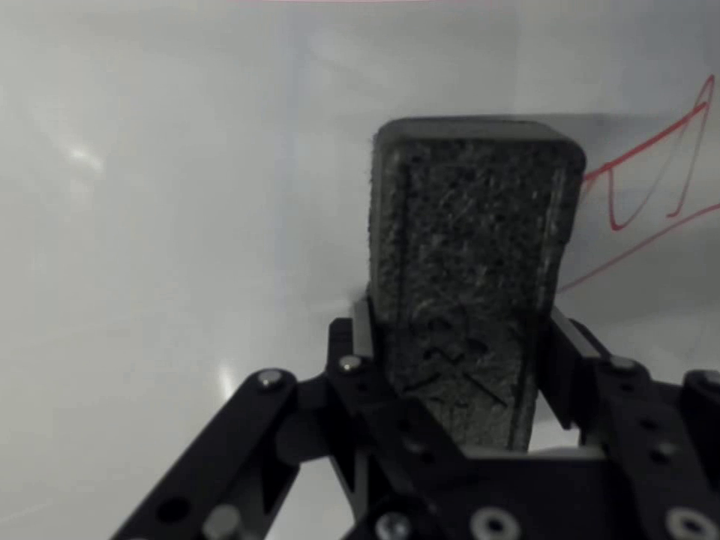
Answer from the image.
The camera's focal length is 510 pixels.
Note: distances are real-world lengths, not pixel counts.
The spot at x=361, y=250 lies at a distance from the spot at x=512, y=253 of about 2 inches.
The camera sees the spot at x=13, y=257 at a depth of 6 inches.
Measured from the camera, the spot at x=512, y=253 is 6 inches away.
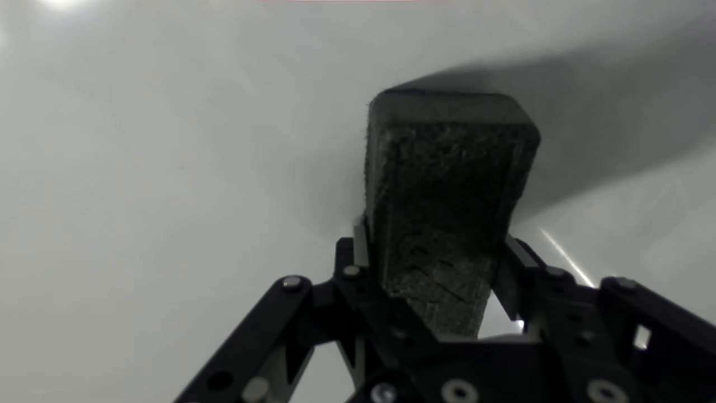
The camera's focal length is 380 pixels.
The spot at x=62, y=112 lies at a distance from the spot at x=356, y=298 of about 5 inches.
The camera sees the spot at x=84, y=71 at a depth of 6 inches.
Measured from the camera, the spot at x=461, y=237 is 6 inches away.
